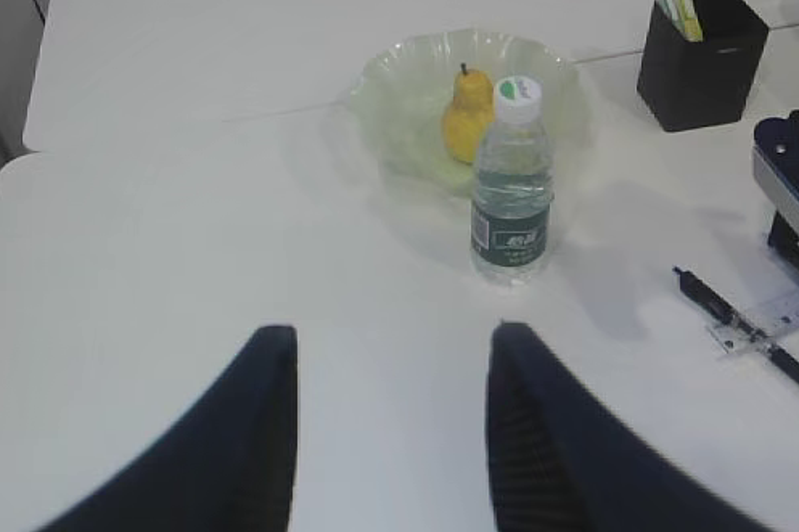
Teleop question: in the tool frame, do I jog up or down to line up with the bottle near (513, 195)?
down
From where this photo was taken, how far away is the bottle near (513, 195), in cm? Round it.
56
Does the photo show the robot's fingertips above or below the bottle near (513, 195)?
below
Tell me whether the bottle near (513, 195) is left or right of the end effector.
right
